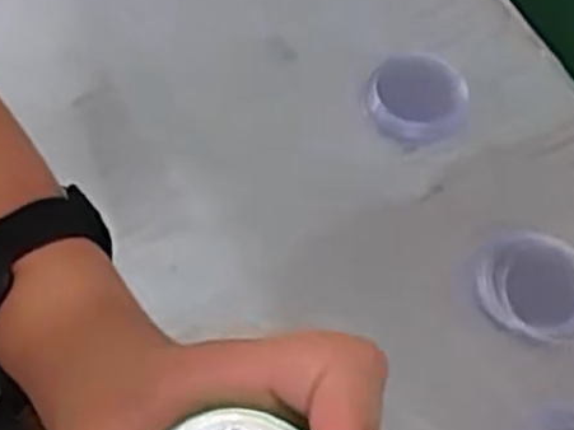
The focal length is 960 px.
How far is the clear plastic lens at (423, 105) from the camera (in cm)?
47.4
